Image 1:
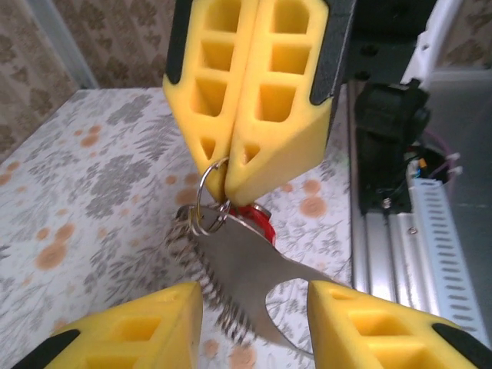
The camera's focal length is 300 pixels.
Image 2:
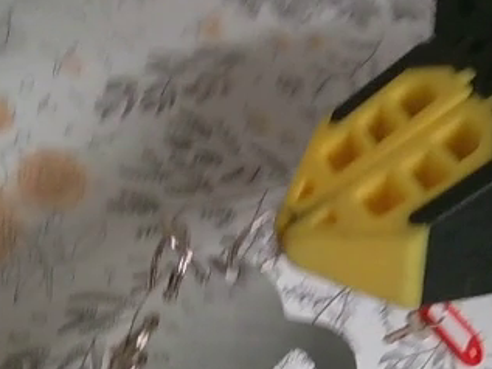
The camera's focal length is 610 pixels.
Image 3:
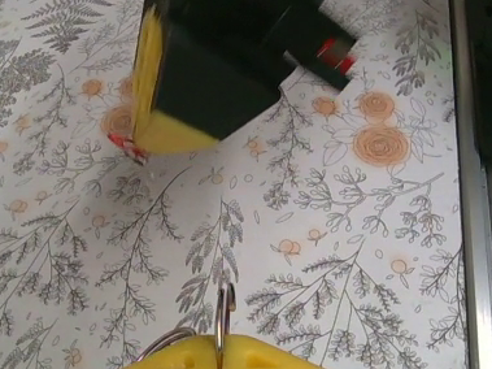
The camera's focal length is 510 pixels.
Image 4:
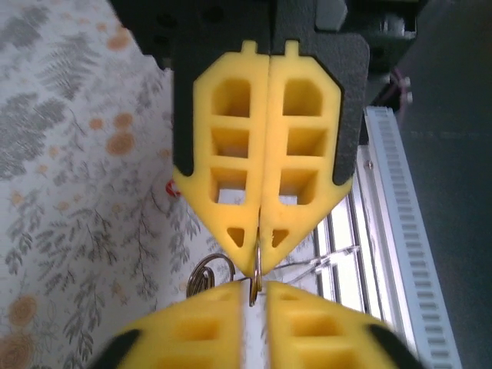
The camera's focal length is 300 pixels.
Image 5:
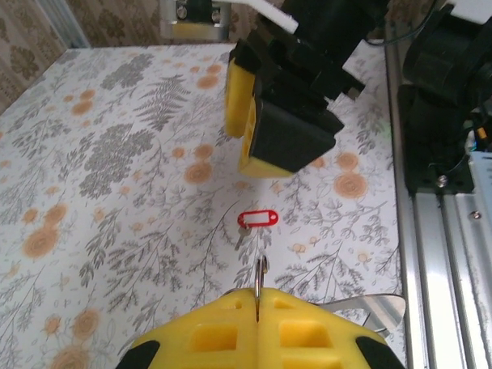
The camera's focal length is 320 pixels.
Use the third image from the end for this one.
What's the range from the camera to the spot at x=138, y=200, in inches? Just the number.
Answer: 14.2
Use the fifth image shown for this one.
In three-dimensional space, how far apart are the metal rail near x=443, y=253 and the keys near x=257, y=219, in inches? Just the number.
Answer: 7.9
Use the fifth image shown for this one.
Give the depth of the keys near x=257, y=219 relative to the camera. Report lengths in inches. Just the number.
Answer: 14.8
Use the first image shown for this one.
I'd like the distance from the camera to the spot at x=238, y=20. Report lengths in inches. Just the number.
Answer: 3.6
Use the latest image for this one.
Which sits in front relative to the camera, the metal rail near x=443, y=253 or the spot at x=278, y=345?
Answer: spot at x=278, y=345
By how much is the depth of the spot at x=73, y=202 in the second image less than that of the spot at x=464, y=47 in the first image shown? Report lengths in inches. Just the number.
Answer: 13.9
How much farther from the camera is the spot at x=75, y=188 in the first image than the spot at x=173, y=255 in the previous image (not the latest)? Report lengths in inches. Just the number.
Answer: 8.0
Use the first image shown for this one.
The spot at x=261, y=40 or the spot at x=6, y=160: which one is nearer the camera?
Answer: spot at x=261, y=40
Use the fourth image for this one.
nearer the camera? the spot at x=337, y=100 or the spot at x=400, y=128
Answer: spot at x=337, y=100
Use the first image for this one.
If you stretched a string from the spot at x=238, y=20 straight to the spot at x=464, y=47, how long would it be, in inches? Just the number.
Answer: 28.5
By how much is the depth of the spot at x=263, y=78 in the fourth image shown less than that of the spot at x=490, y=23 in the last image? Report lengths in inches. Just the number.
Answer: 7.9
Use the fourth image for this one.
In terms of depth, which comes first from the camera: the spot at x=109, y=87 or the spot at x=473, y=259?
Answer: spot at x=473, y=259
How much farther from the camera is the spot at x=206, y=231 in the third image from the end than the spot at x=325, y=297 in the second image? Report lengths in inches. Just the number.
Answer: 1.9
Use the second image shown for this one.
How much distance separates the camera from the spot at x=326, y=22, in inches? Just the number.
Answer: 16.1
